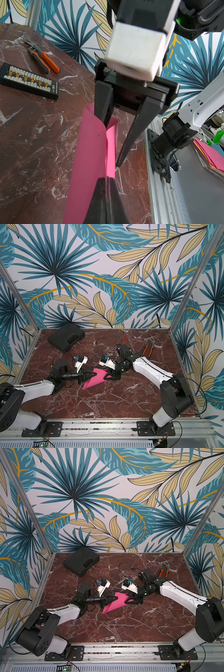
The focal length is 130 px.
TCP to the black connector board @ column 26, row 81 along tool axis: 26.6 centimeters
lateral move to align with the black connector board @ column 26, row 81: left: 20.5 centimeters
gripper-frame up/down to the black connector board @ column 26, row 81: up: 0.6 centimeters
